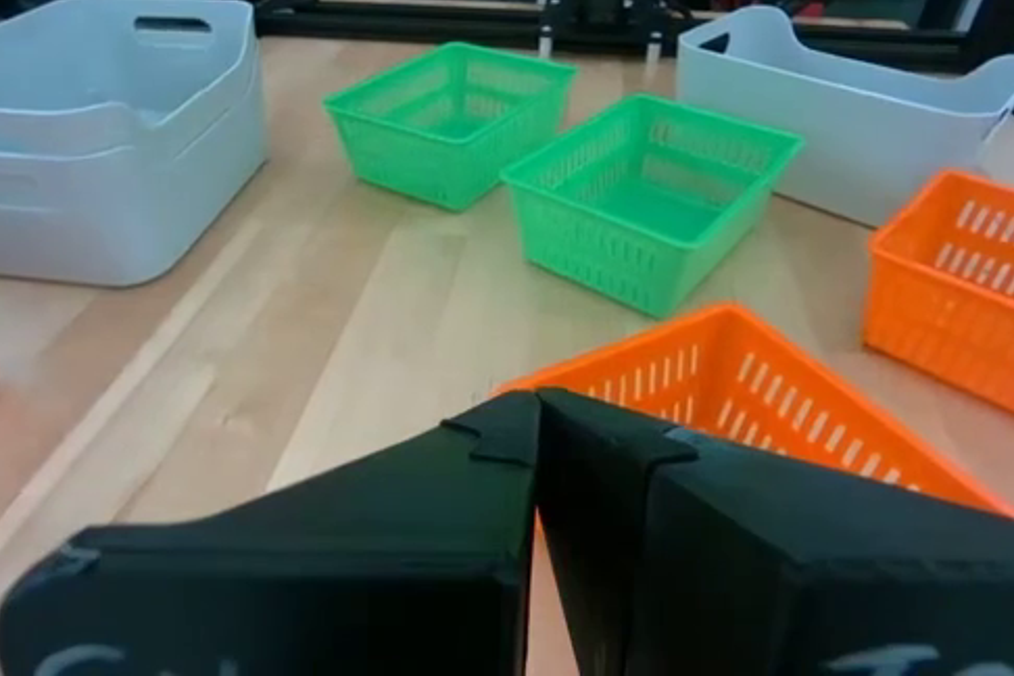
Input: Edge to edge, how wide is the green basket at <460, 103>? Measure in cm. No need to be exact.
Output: About 17 centimeters
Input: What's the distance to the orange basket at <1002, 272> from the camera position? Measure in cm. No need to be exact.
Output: About 37 centimeters
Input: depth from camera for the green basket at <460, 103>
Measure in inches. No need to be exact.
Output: About 21 inches
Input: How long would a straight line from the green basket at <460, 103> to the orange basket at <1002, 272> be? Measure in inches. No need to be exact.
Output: About 15 inches
